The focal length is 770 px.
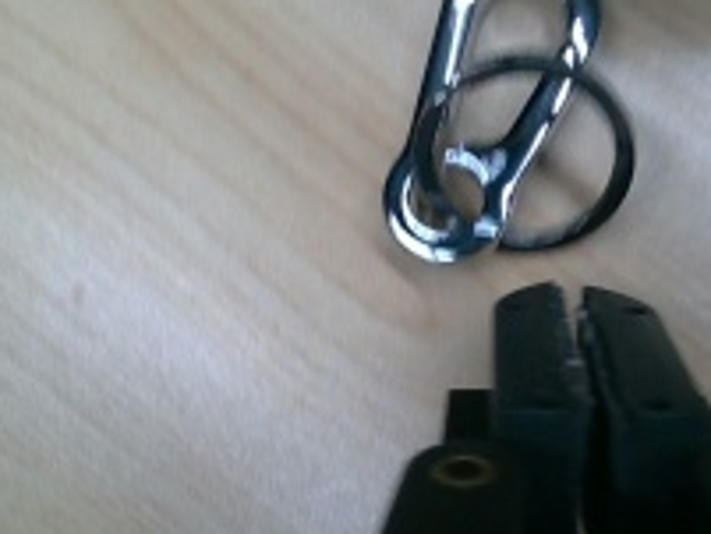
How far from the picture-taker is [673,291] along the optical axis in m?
0.108

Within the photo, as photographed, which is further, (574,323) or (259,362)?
(259,362)

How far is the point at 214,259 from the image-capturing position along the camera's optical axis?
123 millimetres

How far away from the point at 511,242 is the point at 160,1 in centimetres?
6.5

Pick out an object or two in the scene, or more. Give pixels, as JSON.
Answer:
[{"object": "dark ring", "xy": [588, 167]}]

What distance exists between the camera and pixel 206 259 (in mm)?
123

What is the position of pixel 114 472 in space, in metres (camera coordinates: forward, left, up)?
(0.123, 0.035, -0.031)

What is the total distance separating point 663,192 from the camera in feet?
0.359

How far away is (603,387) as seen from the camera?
0.077m

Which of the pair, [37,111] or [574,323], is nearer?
[574,323]

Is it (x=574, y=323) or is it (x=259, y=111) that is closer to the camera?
(x=574, y=323)

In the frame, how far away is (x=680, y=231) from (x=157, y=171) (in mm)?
80

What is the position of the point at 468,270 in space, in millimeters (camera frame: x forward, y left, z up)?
(115, -17, -1)

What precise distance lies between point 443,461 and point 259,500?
54 mm

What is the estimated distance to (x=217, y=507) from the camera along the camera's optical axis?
11.9cm

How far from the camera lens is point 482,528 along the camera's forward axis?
6.2 centimetres

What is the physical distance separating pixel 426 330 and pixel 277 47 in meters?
0.049

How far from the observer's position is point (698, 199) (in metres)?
0.108
